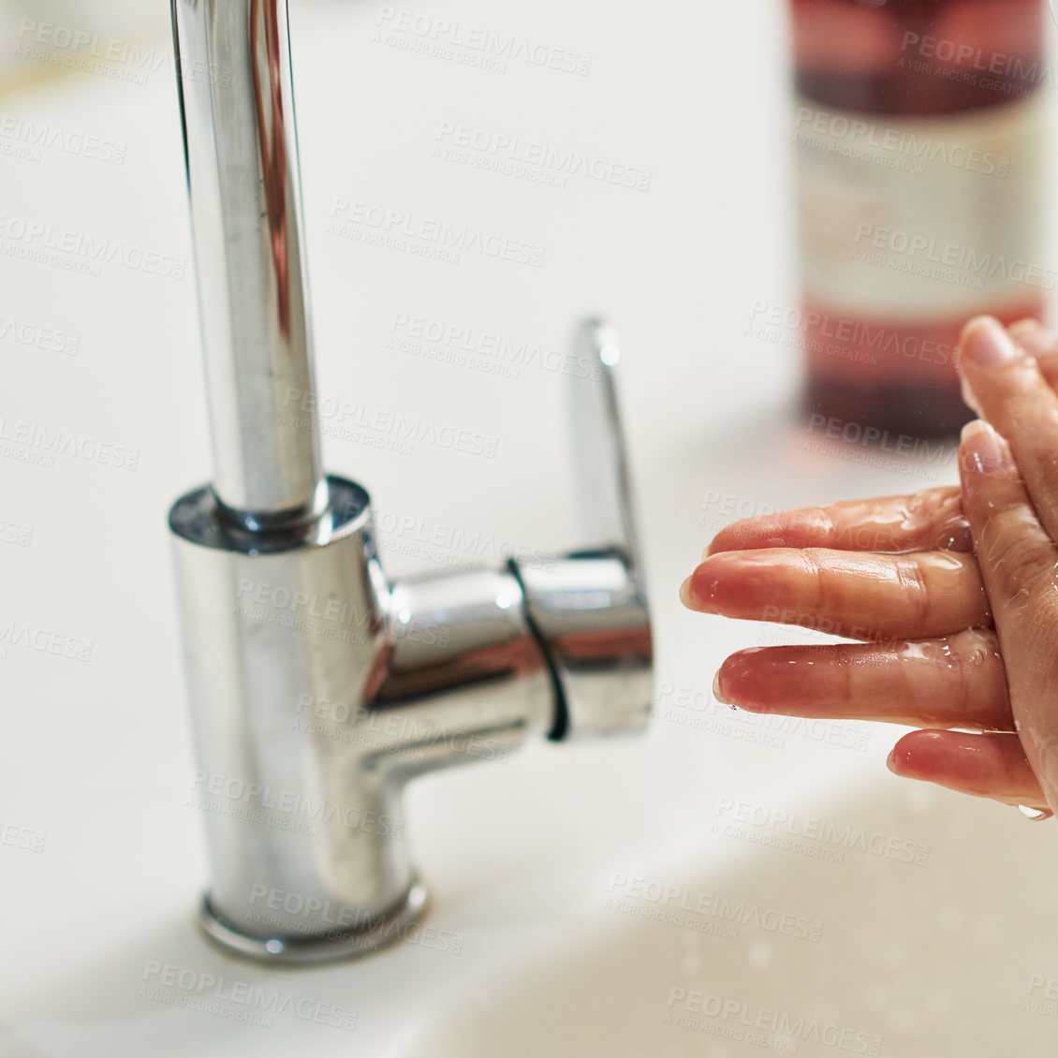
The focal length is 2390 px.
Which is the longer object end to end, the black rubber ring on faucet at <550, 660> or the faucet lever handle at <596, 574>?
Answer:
the faucet lever handle
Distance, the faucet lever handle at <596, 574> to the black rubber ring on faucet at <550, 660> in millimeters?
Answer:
21 mm
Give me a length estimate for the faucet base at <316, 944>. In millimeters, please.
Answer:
45 mm
